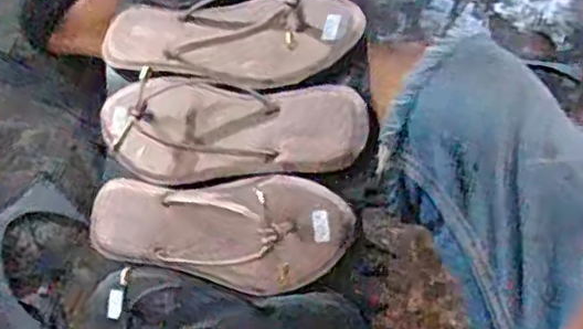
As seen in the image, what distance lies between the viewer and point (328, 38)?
563 millimetres

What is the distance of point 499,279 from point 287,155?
0.186 meters

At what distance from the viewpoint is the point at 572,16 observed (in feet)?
2.449

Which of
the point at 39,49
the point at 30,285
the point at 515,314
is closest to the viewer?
the point at 515,314

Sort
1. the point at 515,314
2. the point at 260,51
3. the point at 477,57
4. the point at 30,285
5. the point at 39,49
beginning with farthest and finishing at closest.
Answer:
the point at 39,49, the point at 30,285, the point at 260,51, the point at 477,57, the point at 515,314

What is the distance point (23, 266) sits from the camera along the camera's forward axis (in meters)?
0.638

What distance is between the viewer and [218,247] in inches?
21.63

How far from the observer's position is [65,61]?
71.1 cm

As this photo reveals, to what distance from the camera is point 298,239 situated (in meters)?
0.529

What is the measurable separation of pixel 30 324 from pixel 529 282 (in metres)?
0.434

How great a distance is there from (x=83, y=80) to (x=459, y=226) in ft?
1.385

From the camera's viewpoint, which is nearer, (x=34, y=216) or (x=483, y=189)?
(x=483, y=189)

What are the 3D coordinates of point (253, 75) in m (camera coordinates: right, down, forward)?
(-0.032, -0.073, 0.566)

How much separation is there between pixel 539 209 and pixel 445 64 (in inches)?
5.03

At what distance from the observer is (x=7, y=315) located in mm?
619

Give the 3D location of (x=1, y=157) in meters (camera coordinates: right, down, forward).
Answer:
(-0.295, -0.007, 0.688)

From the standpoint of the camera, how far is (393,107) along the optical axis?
51.0 cm

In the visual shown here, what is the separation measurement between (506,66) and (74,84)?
0.431 meters

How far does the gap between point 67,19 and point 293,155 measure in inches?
12.65

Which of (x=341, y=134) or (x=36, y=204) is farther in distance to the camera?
(x=36, y=204)

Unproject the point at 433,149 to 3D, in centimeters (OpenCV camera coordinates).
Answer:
(10.1, -1.0, 49.0)

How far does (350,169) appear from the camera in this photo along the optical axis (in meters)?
0.531
